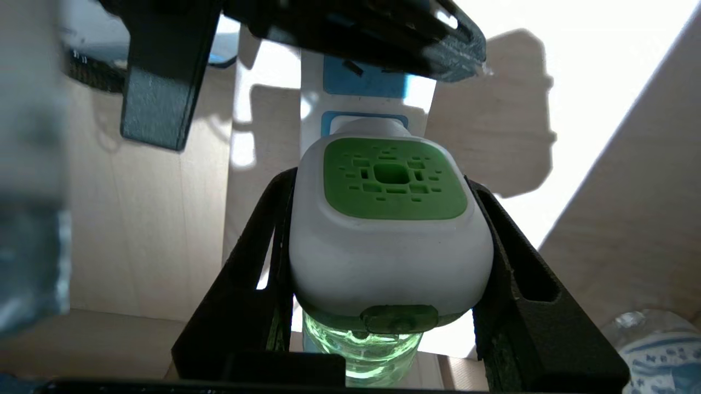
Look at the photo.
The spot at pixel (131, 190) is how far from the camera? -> 1.104 m.
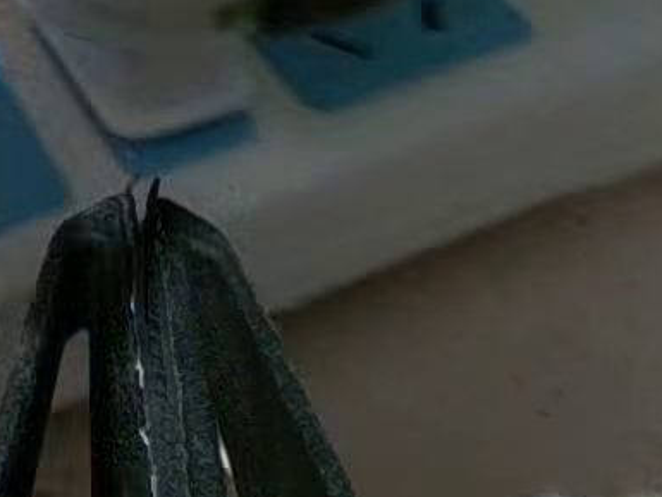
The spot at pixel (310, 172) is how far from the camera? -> 0.148 m.
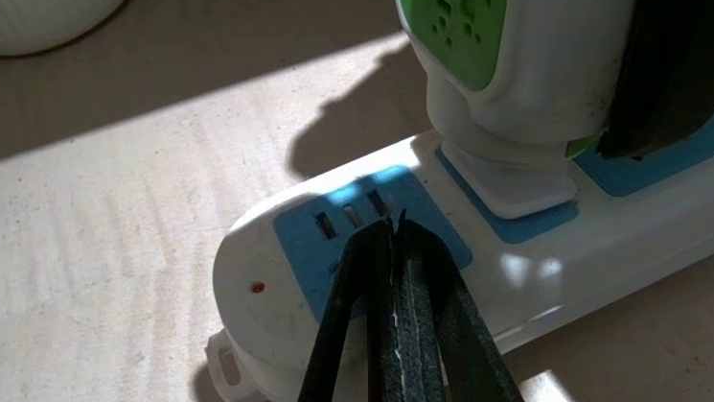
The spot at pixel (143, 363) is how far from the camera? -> 0.177 m.
